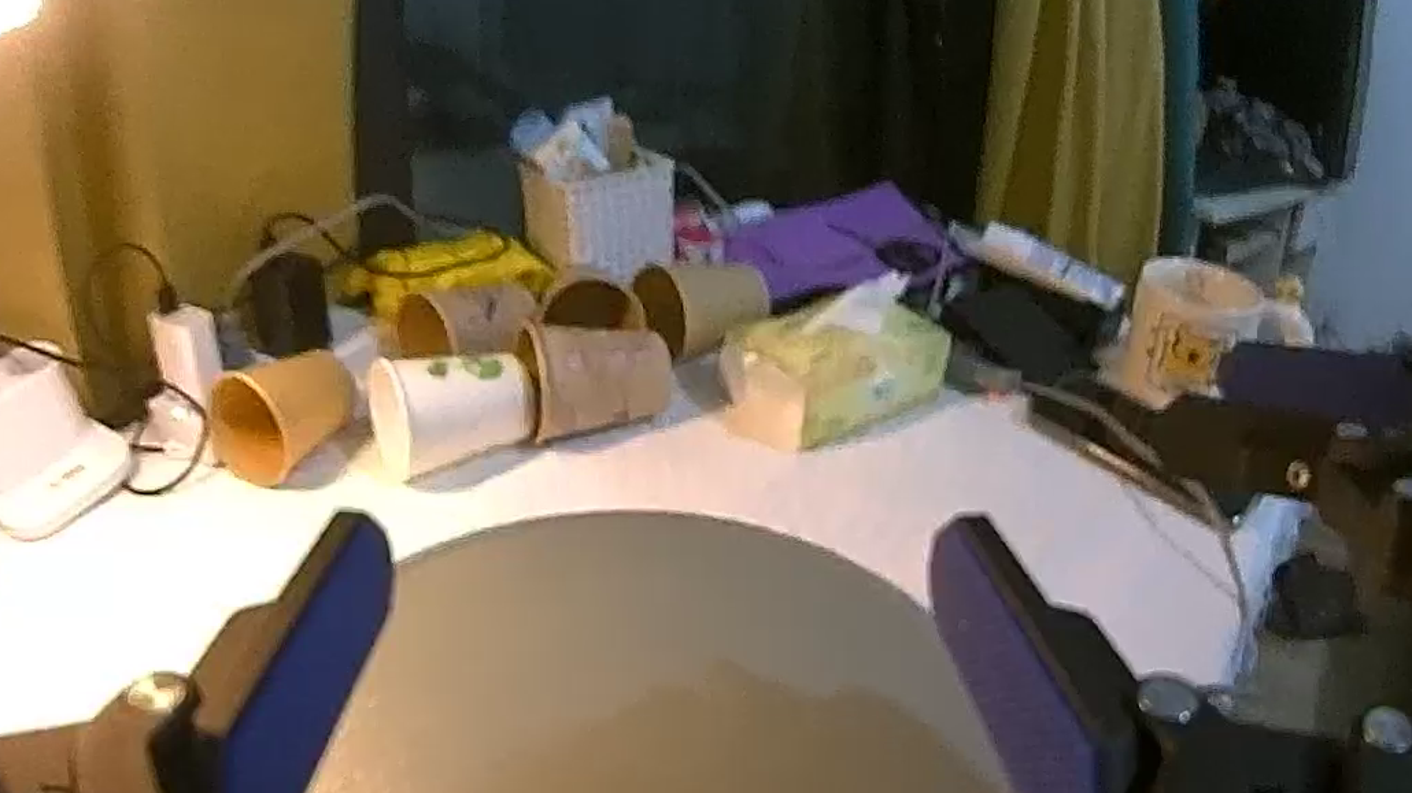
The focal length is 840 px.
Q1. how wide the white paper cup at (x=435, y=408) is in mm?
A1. 57 millimeters

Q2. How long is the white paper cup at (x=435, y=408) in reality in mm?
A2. 96 millimeters

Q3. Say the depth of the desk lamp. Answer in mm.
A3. 408 millimeters

